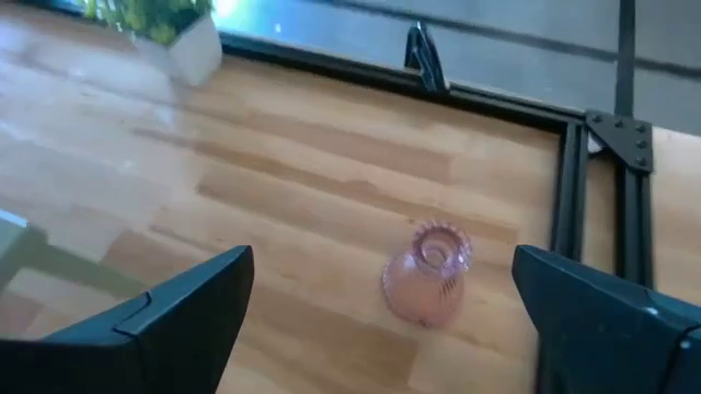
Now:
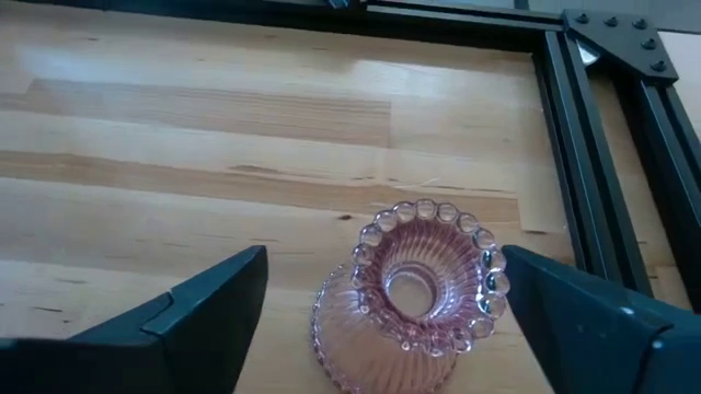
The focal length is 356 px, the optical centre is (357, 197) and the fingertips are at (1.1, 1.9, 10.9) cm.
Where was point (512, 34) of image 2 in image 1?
[545, 122]
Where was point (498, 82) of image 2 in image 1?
[529, 153]
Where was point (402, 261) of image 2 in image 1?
[434, 242]
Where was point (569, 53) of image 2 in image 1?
[580, 142]
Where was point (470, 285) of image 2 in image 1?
[458, 256]
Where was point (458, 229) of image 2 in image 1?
[457, 233]
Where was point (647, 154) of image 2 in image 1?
[620, 220]
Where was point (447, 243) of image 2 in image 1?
[452, 239]
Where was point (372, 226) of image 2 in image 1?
[421, 226]
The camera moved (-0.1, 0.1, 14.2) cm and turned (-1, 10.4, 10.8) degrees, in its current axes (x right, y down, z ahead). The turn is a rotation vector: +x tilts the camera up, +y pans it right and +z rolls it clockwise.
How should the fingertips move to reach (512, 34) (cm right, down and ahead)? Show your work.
Same point in image 1: (545, 122)
Lens distortion: small
Corrected for the turn = (545, 122) rotated by (1, -10.4, -10.8) degrees = (454, 95)
Disparity in y = 95 - 34 = 61 px
Pixels from centre = 95 - 197 = -102 px
Depth = (focal length × move down - pixels from centre × move ahead) / disparity = (356 × 0.1 - (-102) × 14.2) / 61 = (35.6 - (-1448.4)) / 61 = 1484 / 61 = 24.3 cm
Right of the camera = (x - centre x) × depth / focal length = (512 - 357) × 24.3 / 356 = 10.6 cm
Down from the camera = (y - centre y) × depth / focal length = (34 - 197) × 24.3 / 356 = -11.1 cm
Offset = (right, down, depth) - fingertips = (10.6, -11.1, 24.3) - (1.1, 1.9, 10.9) = (9.5, -13.0, 13.4) cm
Would closing now pinch that exact spot? no
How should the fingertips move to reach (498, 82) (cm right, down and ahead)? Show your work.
Same point in image 1: (529, 153)
Lens distortion: small
Corrected for the turn = (529, 153) rotated by (1, -10.4, -10.8) degrees = (445, 126)
Disparity in x = 445 - 498 = -53 px
Pixels from centre = 445 - 357 = 88 px
Depth = (focal length × move right - pixels from centre × move ahead) / disparity = (356 × (-0.1) - 88 × 14.2) / (-53) = (-35.6 - 1249.6) / (-53) = -1285.2 / (-53) = 24.2 cm
Right of the camera = (x - centre x) × depth / focal length = (498 - 357) × 24.2 / 356 = 9.6 cm
Down from the camera = (y - centre y) × depth / focal length = (82 - 197) × 24.2 / 356 = -7.8 cm
Offset = (right, down, depth) - fingertips = (9.6, -7.8, 24.2) - (1.1, 1.9, 10.9) = (8.5, -9.7, 13.3) cm
Would closing now pinch that exact spot? no
